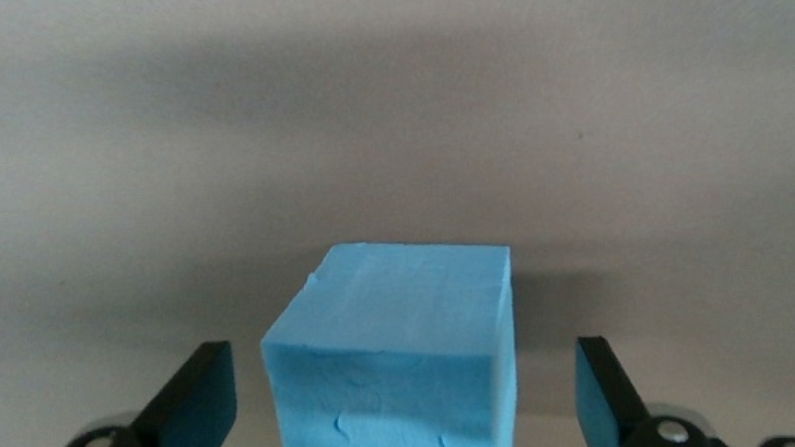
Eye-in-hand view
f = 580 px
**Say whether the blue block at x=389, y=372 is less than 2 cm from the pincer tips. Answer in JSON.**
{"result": false}

